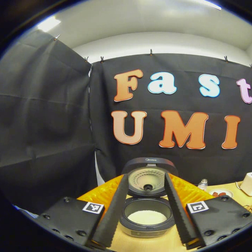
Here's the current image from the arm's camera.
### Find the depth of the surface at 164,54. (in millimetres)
Roughly 802 mm.

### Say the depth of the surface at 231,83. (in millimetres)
Estimated at 536 mm.

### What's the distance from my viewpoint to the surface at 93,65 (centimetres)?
The surface at 93,65 sits about 111.0 cm away.

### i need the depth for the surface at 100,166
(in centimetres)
About 107.6 cm from the camera.

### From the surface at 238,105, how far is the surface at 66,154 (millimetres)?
1393 mm

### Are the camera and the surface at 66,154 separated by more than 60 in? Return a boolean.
false

